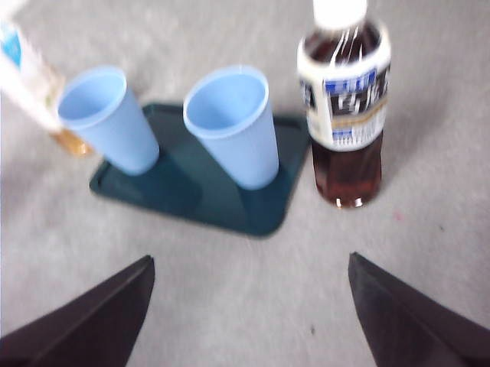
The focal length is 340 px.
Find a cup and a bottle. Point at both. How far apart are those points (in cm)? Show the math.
Cup: at (227, 107), depth ≈ 36.9 cm
Bottle: at (344, 59), depth ≈ 21.0 cm
Offset in the image plane ≈ 8.3 cm
Depth offset = 36.9 - 21.0 = 15.9 cm
Straight-line distance = √(offset in the image plane² + depth offset²) = √(8.3² + 15.9²) = 17.9 cm
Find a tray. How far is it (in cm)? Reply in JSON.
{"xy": [187, 186], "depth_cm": 41.4}
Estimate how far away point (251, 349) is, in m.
0.304
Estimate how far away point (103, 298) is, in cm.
9.0
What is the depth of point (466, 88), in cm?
38.9
